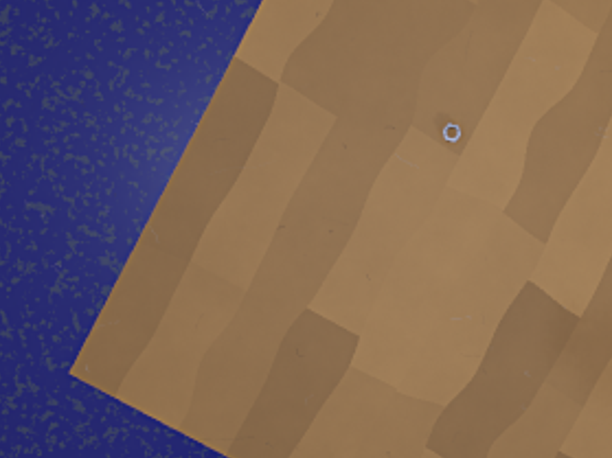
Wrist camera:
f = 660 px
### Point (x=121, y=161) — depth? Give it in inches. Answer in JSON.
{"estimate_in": 16.8}

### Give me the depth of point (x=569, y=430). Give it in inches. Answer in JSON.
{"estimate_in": 14.9}

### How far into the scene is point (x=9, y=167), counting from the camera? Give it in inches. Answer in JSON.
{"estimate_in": 17.4}

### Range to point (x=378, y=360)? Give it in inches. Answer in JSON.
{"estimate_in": 15.8}

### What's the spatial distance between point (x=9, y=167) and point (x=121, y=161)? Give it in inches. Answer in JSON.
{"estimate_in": 2.6}

